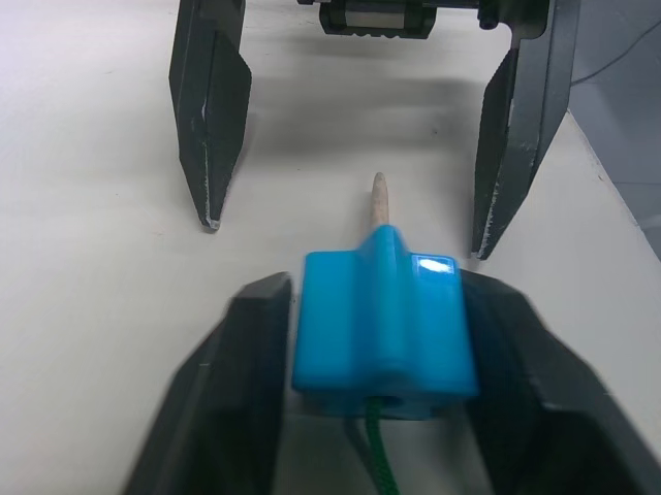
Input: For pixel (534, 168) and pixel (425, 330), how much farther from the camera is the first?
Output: 2.2 centimetres
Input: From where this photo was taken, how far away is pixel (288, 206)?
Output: 11.9 centimetres
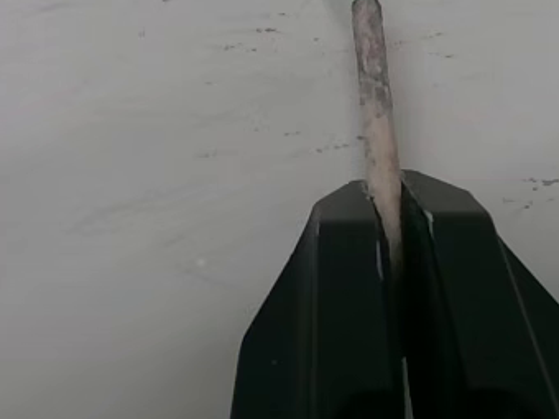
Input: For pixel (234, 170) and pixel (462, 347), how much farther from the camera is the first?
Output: 4.1 centimetres
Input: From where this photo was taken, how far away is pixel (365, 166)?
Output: 10.3 centimetres
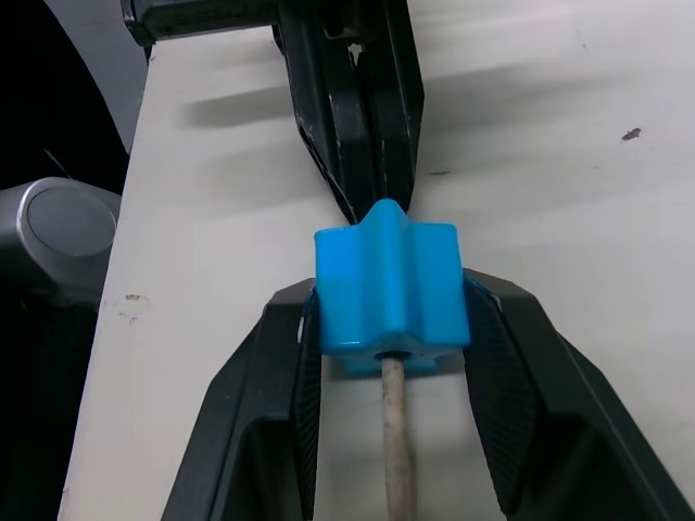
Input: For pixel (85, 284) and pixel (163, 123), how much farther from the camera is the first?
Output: 12.4 centimetres
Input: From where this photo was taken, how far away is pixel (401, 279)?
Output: 8.0 centimetres
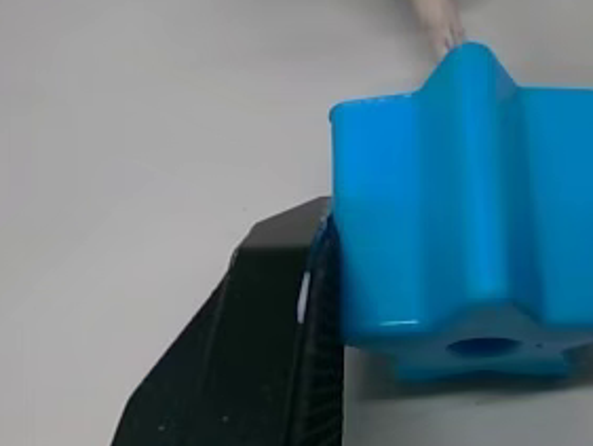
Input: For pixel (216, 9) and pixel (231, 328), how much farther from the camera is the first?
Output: 5.6 centimetres
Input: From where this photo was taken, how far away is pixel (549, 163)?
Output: 8.6 centimetres
